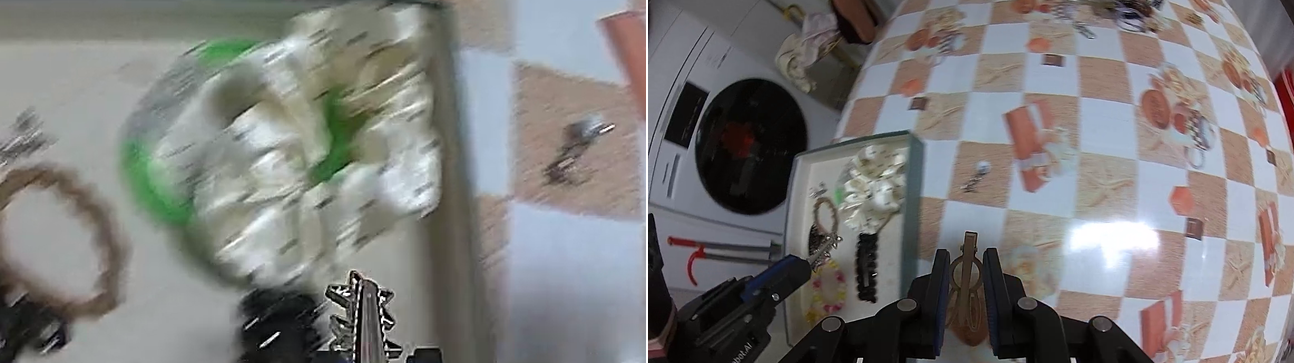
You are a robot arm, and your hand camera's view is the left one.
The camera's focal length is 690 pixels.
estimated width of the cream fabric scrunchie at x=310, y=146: 76 millimeters
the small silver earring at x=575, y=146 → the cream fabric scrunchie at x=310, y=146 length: 122 millimeters
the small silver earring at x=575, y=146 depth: 286 millimeters
